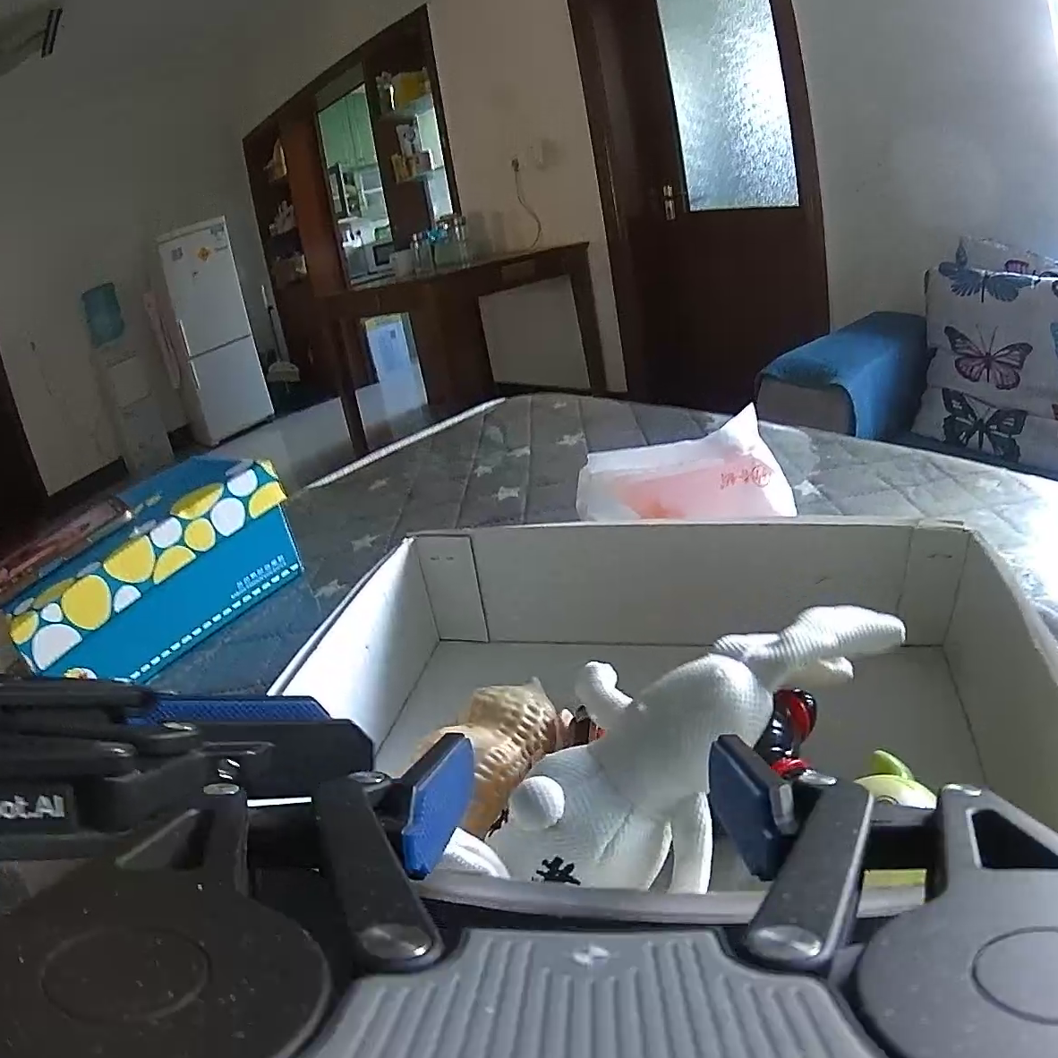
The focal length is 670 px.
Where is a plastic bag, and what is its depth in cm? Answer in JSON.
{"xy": [722, 473], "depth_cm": 37.9}
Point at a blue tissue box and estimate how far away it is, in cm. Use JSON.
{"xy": [210, 546], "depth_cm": 40.8}
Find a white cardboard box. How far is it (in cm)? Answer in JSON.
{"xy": [981, 700], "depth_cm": 25.3}
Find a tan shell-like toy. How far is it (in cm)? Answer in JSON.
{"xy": [513, 728], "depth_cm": 25.5}
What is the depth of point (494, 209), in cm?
256.4
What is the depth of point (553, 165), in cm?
227.8
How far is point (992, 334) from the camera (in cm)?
126.8
